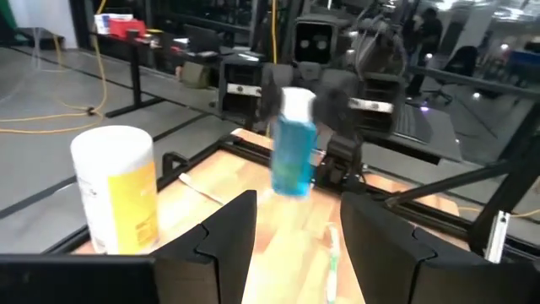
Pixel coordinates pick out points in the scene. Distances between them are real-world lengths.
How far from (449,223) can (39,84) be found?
4.166 metres

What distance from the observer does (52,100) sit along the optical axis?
2.874 m

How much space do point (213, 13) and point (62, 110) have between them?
2166mm

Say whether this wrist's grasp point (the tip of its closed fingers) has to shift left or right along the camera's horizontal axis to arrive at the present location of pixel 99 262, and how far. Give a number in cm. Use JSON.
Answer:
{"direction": "left", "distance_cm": 3.2}

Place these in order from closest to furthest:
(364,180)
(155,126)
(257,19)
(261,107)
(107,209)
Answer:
(261,107), (107,209), (364,180), (155,126), (257,19)

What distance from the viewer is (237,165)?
796 millimetres

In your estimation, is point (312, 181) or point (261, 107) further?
point (312, 181)

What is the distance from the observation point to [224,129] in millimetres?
2935

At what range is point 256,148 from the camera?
0.874 m

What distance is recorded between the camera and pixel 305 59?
30.3 cm

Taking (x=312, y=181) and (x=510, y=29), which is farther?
(x=510, y=29)

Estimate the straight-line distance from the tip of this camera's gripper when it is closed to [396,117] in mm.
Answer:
207

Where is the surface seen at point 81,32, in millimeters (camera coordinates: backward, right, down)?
(-4554, -3226, -2062)

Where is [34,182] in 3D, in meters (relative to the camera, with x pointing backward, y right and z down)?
(-1.810, -1.599, 0.187)

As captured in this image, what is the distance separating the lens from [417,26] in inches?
124.84

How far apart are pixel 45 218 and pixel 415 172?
9.892ft

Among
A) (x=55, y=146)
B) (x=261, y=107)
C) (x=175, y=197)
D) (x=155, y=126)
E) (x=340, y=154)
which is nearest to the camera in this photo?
(x=261, y=107)

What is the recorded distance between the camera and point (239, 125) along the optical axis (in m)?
3.063

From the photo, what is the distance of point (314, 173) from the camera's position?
78.0 centimetres

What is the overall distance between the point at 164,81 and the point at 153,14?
3.154 ft

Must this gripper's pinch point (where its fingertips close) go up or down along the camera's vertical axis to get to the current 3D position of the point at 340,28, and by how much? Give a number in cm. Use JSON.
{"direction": "up", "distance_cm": 15.4}

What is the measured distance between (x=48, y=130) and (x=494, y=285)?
3.091 metres

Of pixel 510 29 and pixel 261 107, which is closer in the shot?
pixel 261 107

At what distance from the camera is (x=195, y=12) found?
3717 mm

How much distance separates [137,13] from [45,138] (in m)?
2.534

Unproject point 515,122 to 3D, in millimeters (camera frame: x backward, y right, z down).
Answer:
(-3208, 2879, -390)

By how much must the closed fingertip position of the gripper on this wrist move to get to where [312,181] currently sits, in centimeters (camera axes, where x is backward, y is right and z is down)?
(-64.9, 10.1, 5.4)
